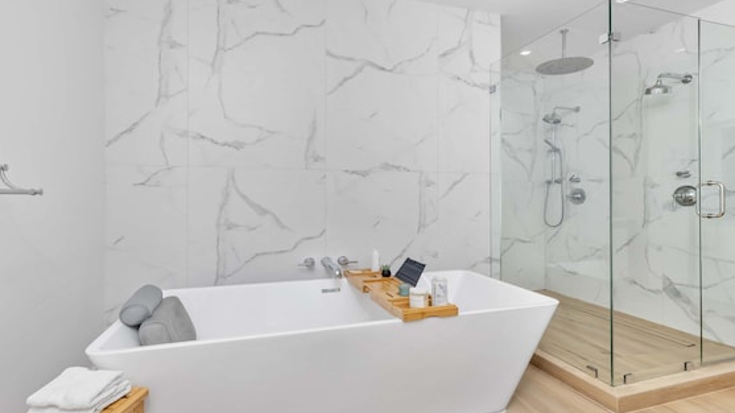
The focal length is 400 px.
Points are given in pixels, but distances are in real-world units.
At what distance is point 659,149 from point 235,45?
2.79 metres

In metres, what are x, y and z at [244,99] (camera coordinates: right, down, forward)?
(-0.80, -0.70, 2.59)

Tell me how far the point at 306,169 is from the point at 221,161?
0.55 metres

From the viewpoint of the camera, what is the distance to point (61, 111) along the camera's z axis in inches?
76.8

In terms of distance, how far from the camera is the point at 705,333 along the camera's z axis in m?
2.49

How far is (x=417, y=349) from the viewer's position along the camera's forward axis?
1.81m

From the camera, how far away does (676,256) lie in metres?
2.53

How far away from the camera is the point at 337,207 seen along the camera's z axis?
9.15 ft

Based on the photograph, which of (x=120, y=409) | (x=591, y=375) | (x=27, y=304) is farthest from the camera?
(x=591, y=375)

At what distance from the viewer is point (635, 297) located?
251 cm

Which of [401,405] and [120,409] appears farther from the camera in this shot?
[401,405]

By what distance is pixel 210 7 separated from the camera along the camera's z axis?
252 cm

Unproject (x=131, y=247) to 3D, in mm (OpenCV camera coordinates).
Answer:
(-1445, 249, 2455)

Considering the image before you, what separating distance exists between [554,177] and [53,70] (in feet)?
9.58

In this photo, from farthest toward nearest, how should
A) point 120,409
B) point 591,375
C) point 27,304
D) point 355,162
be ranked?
point 355,162 → point 591,375 → point 27,304 → point 120,409

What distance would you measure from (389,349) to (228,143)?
165cm

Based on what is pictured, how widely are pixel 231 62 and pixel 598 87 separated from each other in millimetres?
2273

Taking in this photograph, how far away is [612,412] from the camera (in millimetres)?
2058

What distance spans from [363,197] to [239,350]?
1.51m

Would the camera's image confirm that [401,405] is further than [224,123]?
No

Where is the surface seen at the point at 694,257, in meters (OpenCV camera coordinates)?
(2.08, 0.33, 2.51)

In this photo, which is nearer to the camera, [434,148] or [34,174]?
[34,174]

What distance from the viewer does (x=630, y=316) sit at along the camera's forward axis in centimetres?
243
